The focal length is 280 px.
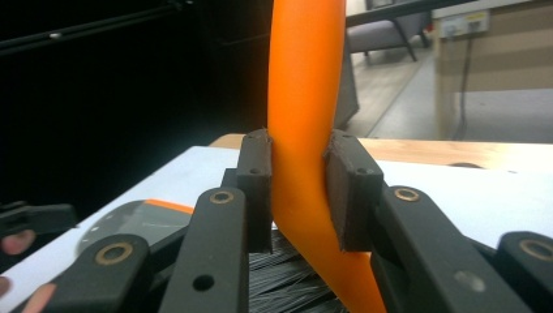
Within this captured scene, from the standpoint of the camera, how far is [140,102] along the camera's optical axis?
100.0 cm

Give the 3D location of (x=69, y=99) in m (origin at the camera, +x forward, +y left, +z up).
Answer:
(0.836, 0.613, 0.168)

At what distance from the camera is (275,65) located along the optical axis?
0.093 m

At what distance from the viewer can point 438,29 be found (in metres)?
1.243

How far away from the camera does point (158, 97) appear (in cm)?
105.6

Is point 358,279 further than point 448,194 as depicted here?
No

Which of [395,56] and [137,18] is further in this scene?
[395,56]

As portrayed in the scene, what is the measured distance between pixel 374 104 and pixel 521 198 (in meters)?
2.078

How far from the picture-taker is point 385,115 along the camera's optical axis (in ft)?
6.694

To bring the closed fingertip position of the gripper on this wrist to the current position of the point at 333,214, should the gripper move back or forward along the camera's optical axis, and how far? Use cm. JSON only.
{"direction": "back", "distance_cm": 2.2}

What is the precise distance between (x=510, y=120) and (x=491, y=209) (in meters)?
1.368

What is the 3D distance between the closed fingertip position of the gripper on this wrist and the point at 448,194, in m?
0.289

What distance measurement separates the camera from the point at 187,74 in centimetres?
115.9

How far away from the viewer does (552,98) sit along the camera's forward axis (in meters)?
1.182

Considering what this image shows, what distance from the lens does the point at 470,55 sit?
1204mm

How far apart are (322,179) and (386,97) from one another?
8.054 ft

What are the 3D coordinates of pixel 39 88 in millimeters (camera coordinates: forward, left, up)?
(783, 657, 190)

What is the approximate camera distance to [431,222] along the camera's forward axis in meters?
0.062

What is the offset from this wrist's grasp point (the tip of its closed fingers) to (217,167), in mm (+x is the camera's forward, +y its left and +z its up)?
(436, 122, -15)

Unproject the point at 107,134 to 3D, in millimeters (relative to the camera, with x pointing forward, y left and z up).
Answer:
(917, 547, 69)

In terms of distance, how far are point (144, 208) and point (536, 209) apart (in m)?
0.521

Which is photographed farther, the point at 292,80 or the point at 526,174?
the point at 526,174

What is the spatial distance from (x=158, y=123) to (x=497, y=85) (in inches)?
54.91

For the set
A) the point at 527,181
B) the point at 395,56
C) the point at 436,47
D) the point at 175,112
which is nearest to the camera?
the point at 527,181

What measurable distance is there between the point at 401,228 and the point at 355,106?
2251 mm

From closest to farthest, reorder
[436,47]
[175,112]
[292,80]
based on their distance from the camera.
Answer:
[292,80] → [175,112] → [436,47]

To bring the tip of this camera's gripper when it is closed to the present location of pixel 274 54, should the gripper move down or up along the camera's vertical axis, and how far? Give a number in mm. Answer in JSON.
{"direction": "up", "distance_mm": 40}
